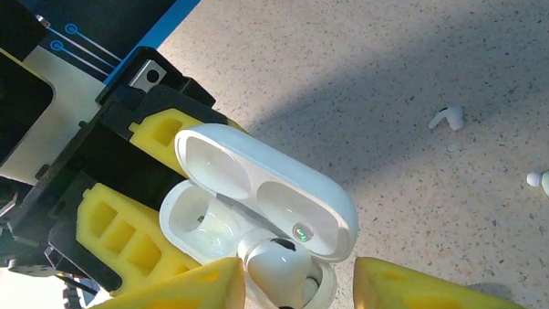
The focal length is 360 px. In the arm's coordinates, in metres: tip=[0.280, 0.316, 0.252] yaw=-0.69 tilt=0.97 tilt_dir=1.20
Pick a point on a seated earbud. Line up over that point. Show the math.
Seated earbud: at (278, 271)
Where the gripper would land: (323, 280)
Offset right in the image ≈ -0.009 m
Offset up in the image ≈ 0.002 m
Image right, in the arm's axes = (cos(yaw), sin(yaw)) = (cos(-0.69), sin(-0.69)) = (0.771, -0.637)
Image up, in the arm's axes = (-sin(yaw), cos(yaw)) = (0.637, 0.771)
Move = offset right · image right + offset up · image up = -0.009 · (0.771, -0.637) + 0.002 · (0.637, 0.771) = (-0.006, 0.007) m
Goal = tip + move = (0.280, 0.316) + (-0.006, 0.007) = (0.274, 0.323) m
Length of the move = √((-0.006)² + 0.007²) = 0.009 m
Lined up before moving (within 0.02 m)? 0.009 < 0.02, so yes
